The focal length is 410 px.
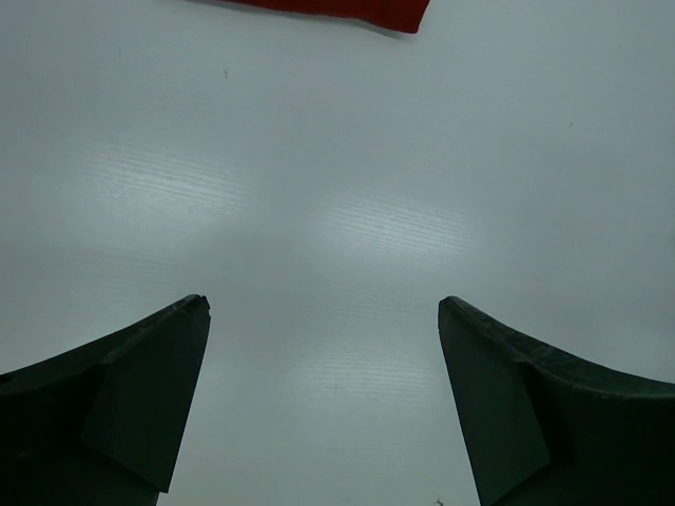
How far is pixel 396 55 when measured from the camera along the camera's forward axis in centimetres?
39.7

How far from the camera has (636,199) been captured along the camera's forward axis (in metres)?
0.49

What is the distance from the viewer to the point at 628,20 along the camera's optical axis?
0.47 m

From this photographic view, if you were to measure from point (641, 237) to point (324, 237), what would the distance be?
0.40m

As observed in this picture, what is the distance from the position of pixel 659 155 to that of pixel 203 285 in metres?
0.55

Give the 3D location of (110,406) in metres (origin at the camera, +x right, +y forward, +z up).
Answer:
(-0.049, 0.087, -0.031)

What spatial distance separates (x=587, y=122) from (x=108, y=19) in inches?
19.28

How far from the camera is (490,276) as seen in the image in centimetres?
44.1

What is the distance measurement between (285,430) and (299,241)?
0.18 m

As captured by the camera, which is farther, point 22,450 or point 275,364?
point 275,364

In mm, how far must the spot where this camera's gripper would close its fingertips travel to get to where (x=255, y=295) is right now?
235

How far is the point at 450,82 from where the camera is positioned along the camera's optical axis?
41.5 cm

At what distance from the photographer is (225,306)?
0.37m

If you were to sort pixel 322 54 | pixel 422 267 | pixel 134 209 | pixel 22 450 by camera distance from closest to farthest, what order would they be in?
pixel 22 450
pixel 134 209
pixel 322 54
pixel 422 267

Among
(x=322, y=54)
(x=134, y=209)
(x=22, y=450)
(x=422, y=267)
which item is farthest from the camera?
(x=422, y=267)

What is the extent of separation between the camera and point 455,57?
1.361 feet

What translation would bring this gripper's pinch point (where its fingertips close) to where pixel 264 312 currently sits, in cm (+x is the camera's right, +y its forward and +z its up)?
(-6.4, 22.6, -3.3)

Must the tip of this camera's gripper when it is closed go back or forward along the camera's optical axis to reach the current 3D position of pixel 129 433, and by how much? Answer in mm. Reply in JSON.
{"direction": "back", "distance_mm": 54}

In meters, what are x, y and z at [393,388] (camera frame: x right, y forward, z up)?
(0.054, 0.417, -0.131)

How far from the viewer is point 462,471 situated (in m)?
0.45

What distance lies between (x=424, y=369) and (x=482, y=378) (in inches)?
13.06

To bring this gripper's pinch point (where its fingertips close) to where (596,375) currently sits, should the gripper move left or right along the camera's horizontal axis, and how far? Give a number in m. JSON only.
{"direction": "right", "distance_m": 0.056}

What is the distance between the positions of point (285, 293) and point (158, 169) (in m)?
0.15

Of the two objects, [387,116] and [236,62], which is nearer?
[236,62]

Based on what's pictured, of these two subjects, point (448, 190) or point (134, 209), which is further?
point (448, 190)

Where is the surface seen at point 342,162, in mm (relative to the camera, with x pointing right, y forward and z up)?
(2, 388, 90)

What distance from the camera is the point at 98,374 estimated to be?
83 millimetres
